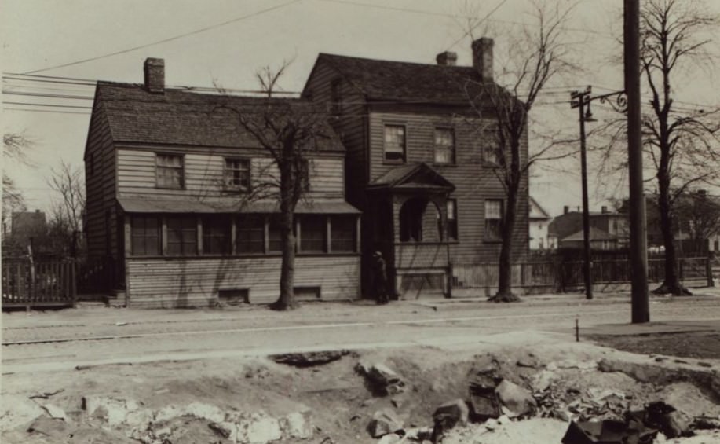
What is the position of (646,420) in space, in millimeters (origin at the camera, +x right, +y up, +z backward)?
(4177, -2895, -9383)

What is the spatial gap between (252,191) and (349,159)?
305 inches

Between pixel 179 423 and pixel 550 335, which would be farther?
pixel 550 335

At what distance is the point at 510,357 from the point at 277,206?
14.5m

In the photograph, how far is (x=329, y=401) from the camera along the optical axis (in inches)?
401

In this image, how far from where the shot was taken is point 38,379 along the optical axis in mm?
9305

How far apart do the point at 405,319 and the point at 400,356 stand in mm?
6792

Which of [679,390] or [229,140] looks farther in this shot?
[229,140]

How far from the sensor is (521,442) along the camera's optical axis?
9086 mm

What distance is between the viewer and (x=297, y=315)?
18.9 m

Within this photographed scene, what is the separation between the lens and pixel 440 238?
26.6 metres

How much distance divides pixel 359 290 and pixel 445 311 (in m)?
5.68

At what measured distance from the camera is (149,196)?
2281cm

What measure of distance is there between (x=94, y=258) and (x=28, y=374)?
1802 centimetres

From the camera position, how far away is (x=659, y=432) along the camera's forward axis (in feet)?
30.3

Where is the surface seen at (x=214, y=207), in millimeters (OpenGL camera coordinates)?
(-5218, 508, -23125)

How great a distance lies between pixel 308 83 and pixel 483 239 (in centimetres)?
1184

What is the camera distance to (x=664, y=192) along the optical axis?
2662 centimetres

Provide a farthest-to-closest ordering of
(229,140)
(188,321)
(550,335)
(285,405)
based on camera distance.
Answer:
1. (229,140)
2. (188,321)
3. (550,335)
4. (285,405)

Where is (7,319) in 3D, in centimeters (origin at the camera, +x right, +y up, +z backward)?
(-957, -264, -1748)

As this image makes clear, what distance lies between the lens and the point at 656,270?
30.4m

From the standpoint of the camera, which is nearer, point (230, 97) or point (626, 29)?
point (626, 29)

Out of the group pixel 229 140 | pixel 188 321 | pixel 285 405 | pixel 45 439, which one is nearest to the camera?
pixel 45 439
